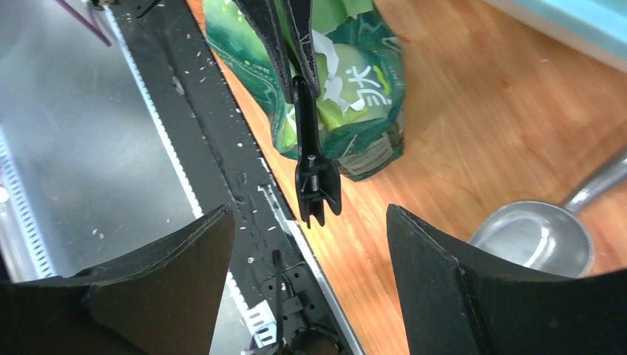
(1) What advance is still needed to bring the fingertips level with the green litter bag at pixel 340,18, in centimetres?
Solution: 15.0 centimetres
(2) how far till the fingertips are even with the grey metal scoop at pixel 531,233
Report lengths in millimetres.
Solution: 65 millimetres
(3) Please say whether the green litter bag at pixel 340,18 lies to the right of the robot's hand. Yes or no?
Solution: Yes
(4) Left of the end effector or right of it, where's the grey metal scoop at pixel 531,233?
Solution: Right
